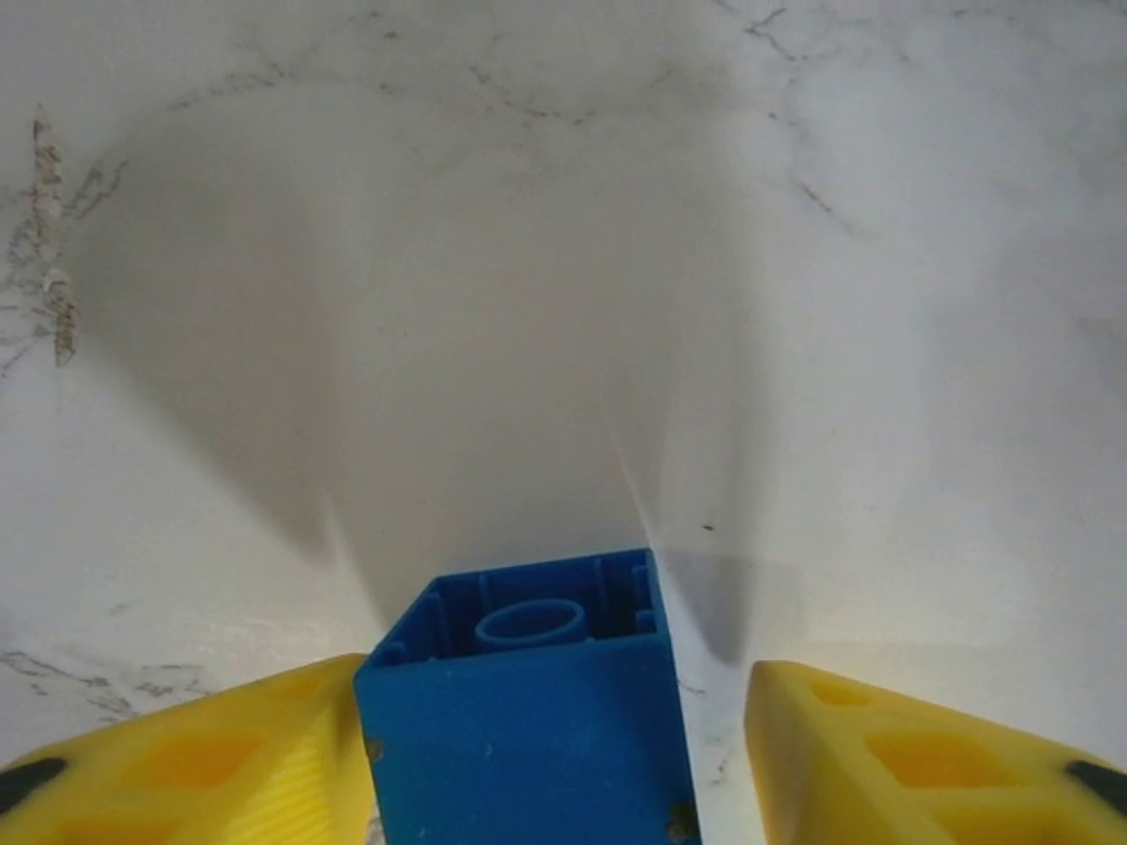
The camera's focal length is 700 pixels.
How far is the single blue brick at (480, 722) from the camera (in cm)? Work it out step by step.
Actual size ~ 3.1 cm
Edges: (366, 738), (676, 695)
Size in pixels = sqrt((676 - 366)**2 + (738 - 695)**2) = 313 px
Distance from the camera = focal length * actual size / size in pixels = 700 * 3.1 / 313 = 6.9 cm
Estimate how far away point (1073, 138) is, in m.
0.09
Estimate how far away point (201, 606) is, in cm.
10.1
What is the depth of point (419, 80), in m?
0.09
